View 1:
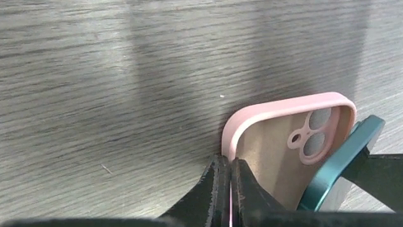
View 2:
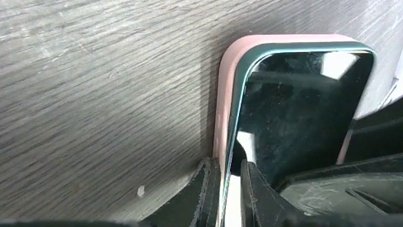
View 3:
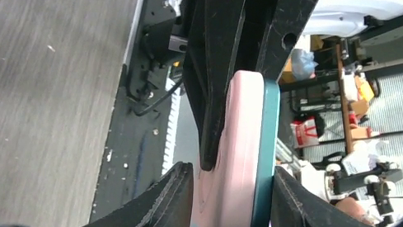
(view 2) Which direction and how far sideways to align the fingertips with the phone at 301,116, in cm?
Right: 3.4 centimetres.
